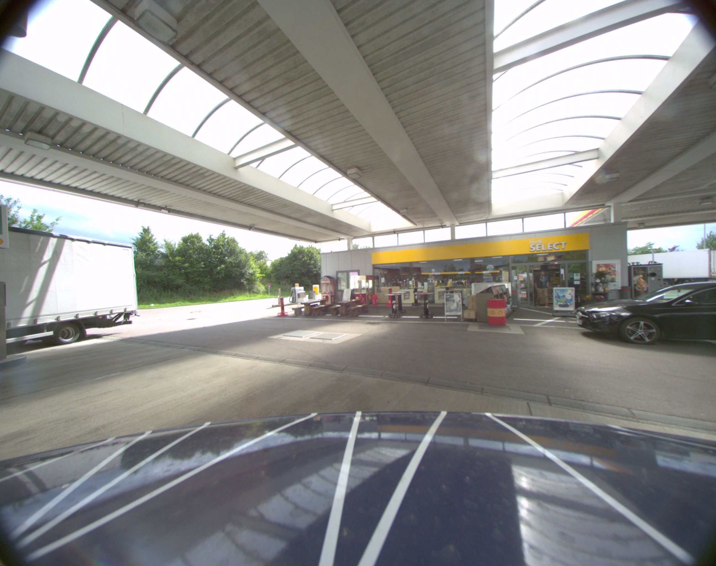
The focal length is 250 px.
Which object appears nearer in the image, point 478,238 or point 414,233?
point 478,238

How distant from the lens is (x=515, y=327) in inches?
351

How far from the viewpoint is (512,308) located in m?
12.8

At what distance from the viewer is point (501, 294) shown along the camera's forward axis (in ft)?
33.8

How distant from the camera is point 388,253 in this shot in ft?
55.0

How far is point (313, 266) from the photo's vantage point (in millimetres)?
43445

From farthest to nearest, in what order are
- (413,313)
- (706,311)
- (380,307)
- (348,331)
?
(380,307)
(413,313)
(348,331)
(706,311)

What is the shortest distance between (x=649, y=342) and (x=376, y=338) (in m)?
6.68

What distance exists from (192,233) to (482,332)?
33.9m

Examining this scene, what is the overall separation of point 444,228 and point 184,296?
2719cm

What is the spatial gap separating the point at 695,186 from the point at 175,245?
37.6 metres

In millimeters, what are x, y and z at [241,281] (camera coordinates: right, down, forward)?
(-15379, -521, 32905)

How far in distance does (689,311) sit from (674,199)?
9444mm

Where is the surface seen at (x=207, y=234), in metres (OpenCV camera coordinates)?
(-18.78, -6.38, 31.06)

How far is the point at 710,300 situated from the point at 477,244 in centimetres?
878

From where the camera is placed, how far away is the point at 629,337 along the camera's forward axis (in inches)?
236

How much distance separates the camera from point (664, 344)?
6.28m

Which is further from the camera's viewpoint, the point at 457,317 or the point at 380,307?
the point at 380,307

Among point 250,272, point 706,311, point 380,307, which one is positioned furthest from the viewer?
point 250,272

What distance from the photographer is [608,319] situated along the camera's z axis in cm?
640

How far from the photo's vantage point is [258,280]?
35.7 meters

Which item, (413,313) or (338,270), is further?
(338,270)

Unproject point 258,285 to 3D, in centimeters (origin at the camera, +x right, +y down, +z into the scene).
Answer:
(-1448, 0, 3615)
